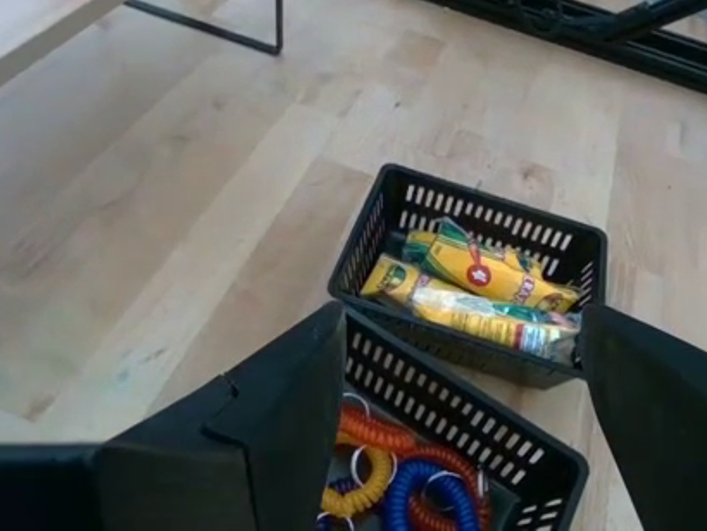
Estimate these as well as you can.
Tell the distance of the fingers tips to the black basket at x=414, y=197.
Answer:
27.5 centimetres
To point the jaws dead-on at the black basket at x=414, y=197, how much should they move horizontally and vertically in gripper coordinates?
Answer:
left: 0.8 centimetres; down: 5.6 centimetres
